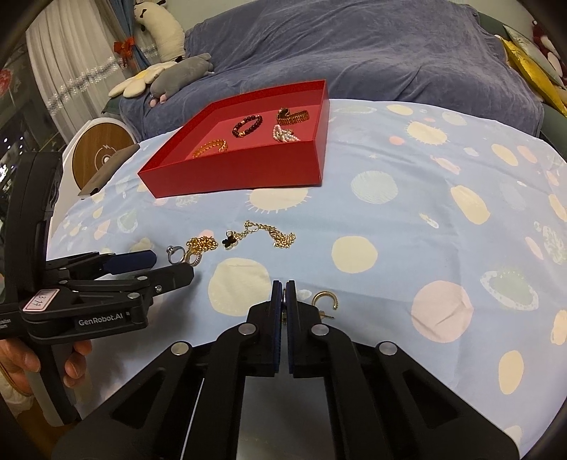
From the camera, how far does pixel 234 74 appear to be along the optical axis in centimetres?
86.0

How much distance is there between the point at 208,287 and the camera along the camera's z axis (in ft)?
0.544

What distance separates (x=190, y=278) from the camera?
15.7 cm

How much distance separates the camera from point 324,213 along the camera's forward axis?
0.189m

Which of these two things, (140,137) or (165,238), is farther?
(140,137)

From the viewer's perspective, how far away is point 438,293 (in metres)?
0.118

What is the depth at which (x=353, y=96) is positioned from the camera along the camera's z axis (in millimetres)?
650

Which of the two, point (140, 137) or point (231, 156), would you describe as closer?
point (231, 156)

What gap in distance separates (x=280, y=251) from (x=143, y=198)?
0.846ft

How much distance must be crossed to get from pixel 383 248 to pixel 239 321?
11.9 centimetres

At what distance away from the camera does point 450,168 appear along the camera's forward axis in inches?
7.25

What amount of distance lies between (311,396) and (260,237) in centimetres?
13.2

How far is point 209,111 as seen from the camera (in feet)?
1.253

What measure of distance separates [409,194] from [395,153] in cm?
7.1

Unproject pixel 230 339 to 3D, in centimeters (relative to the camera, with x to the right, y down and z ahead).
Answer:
(-2.0, 4.1, 7.1)

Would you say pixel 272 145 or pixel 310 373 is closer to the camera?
pixel 310 373

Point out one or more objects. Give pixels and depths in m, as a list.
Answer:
- light blue cloth [407, 212]: 0.167 m

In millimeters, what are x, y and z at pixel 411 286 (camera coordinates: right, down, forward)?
(88, 39, 128)
